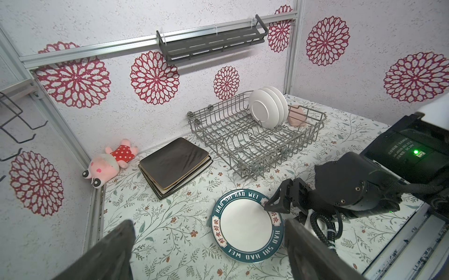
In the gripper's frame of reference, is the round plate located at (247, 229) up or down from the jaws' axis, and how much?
Down 284 mm

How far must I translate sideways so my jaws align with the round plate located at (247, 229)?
Right 95 mm

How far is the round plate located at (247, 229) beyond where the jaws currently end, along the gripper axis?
198 mm

